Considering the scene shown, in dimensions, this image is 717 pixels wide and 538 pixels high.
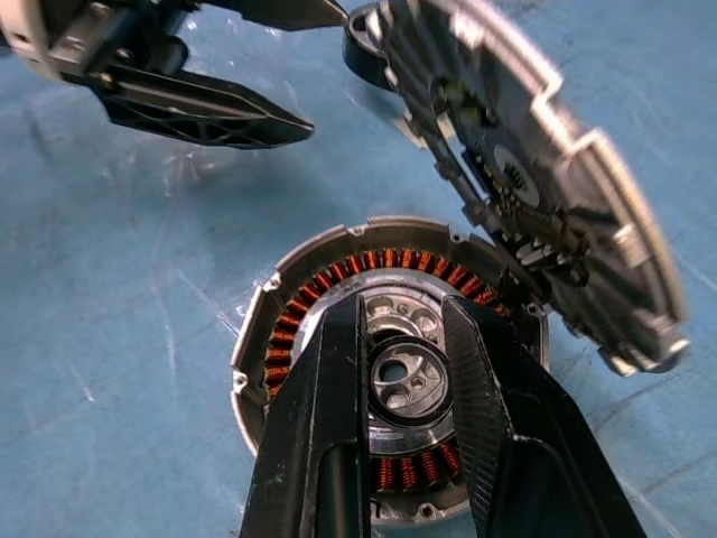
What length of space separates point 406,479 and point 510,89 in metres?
0.09

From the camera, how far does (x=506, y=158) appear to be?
92 mm

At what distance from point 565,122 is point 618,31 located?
0.762 feet

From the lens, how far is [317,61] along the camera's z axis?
26.7 cm

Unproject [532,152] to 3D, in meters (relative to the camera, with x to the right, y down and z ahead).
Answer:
(0.030, -0.020, 0.073)

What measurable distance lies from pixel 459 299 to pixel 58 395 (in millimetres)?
168

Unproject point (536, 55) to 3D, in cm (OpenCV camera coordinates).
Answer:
(2.6, -3.1, 6.3)

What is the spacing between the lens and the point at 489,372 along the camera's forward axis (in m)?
0.07

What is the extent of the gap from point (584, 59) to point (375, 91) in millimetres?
110

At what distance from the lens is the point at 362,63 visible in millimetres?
206

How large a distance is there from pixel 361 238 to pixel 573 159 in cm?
9.5

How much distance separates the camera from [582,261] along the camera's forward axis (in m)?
0.08

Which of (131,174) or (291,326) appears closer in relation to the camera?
(291,326)

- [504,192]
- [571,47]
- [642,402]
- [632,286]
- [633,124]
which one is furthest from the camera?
[571,47]

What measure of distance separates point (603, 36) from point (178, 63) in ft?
0.72

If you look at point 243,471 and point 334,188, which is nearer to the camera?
point 243,471

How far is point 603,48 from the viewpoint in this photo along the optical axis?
231 millimetres

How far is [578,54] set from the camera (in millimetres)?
232

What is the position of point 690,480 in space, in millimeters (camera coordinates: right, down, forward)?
(100, 62, 131)

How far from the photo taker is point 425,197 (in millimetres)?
199

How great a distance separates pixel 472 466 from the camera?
0.07 metres

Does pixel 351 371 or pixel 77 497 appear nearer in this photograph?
pixel 351 371

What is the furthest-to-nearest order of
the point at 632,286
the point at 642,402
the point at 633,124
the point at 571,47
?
1. the point at 571,47
2. the point at 633,124
3. the point at 642,402
4. the point at 632,286
